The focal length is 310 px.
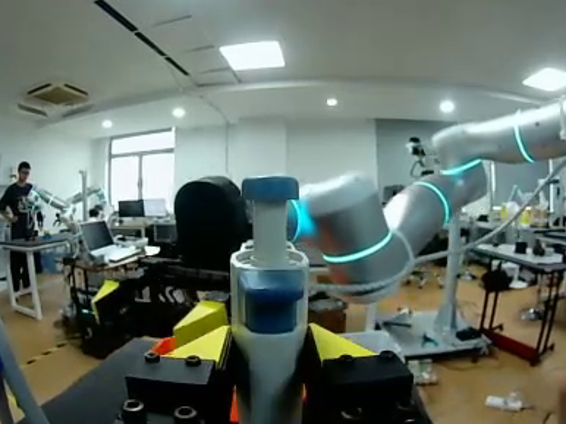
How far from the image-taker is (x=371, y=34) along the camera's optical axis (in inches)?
99.05

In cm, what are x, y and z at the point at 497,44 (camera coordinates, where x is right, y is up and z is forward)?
(218.8, 166.6, 223.9)

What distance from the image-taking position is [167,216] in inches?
215.23

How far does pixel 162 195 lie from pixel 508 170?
673.0 centimetres

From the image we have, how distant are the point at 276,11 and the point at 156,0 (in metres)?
0.967

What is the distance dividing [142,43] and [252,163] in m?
3.152

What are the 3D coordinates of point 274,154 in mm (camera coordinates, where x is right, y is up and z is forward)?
(-135, 990, 5338)

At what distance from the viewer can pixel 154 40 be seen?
7.914 feet

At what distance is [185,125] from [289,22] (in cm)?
347.1

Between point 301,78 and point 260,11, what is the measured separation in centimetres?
158.9

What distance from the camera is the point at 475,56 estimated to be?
2607 mm

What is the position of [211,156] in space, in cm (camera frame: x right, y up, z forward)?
(-127.1, 100.3, 543.5)

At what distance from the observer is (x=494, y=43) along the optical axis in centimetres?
223.7

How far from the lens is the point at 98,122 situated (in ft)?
14.745

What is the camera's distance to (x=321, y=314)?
7.406ft

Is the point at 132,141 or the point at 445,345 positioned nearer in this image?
the point at 445,345

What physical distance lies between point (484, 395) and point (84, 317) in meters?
2.893

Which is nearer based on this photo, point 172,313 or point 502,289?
point 172,313

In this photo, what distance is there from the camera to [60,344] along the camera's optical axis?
1.864 m

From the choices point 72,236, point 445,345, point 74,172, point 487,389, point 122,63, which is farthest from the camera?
point 74,172

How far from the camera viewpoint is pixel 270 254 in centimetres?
10.7

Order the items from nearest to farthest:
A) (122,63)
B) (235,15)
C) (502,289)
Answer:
(235,15) < (122,63) < (502,289)
